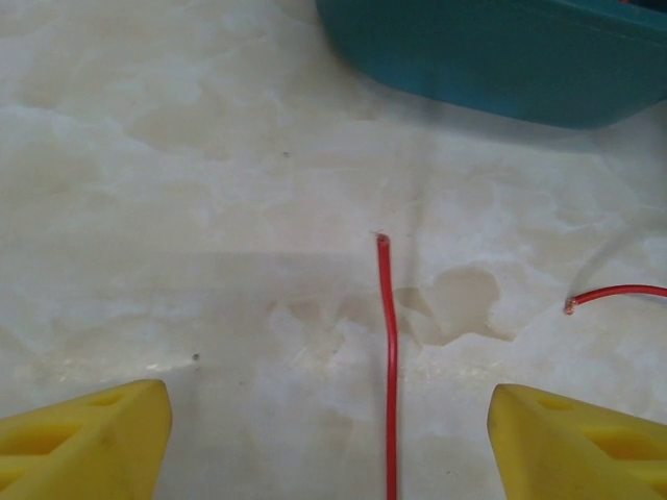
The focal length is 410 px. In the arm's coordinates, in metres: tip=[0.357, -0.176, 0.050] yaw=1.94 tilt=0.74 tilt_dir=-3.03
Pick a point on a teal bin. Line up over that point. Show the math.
Teal bin: pixel (561, 63)
Where the gripper would land: (302, 391)
Gap right in the picture ≈ 0.064 m
Gap up in the picture ≈ 0.093 m
Picture right, in the arm's axes = (cos(yaw), sin(yaw)) = (cos(1.94), sin(1.94)) = (-0.361, 0.933)
Picture up, in the arm's axes = (-sin(yaw), cos(yaw)) = (-0.933, -0.361)
Move = gap right × picture right + gap up × picture up = 0.064 × (-0.361, 0.933) + 0.093 × (-0.933, -0.361) = (-0.110, 0.026) m
Target = tip + move = (0.357, -0.176) + (-0.110, 0.026) = (0.247, -0.150) m
Length of the move = √((-0.110)² + 0.026²) = 0.113 m
Lined up before moving (within 0.02 m)? 0.113 ≥ 0.02, so no
